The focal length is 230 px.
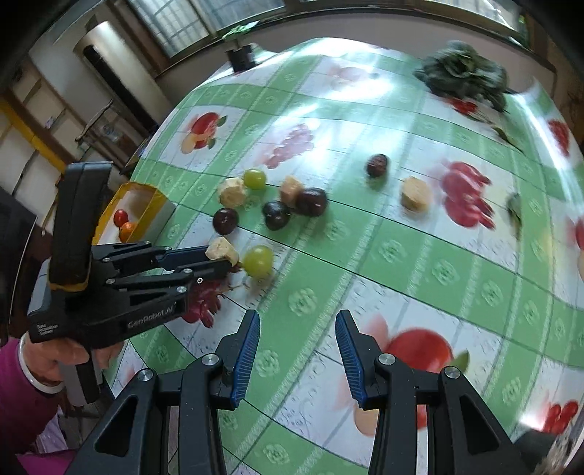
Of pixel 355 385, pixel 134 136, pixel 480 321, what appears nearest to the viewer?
pixel 355 385

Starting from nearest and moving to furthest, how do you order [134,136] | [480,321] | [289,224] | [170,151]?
[480,321] → [289,224] → [170,151] → [134,136]

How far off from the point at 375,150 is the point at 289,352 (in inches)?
8.86

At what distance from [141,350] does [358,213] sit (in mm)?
287

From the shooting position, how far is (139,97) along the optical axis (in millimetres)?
1111

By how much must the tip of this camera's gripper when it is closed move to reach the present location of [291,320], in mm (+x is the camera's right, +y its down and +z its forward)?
(-3, 13, 48)

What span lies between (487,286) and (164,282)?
25.1 centimetres

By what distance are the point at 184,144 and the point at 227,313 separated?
32.0 cm

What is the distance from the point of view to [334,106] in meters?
0.28

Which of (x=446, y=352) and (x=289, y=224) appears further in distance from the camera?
(x=289, y=224)

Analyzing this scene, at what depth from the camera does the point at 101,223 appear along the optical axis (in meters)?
0.32

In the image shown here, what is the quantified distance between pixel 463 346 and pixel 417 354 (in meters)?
0.04

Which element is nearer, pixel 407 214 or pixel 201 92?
pixel 407 214

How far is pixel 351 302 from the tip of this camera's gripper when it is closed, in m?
0.06

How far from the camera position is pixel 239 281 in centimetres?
20.6

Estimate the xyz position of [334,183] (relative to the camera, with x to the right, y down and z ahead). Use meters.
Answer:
(0.042, -0.077, 0.217)

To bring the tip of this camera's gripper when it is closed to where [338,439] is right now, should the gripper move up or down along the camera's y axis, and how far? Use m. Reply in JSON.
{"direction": "down", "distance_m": 0.098}

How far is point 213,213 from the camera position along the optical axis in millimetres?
256

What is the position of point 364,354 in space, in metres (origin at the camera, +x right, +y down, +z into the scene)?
(0.028, 0.038, 0.081)

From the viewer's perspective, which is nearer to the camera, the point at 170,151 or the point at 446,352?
the point at 446,352

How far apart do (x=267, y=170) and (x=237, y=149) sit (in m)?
0.09

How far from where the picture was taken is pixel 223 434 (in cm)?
14.9

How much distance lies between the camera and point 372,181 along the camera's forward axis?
8.11 inches

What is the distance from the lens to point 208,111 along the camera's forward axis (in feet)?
1.08

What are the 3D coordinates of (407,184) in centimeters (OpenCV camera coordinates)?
(10.2, -6.7, 17.7)

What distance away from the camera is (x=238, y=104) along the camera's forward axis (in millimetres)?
317

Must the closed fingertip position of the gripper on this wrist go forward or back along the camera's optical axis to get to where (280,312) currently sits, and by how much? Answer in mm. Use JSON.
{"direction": "forward", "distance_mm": 53}
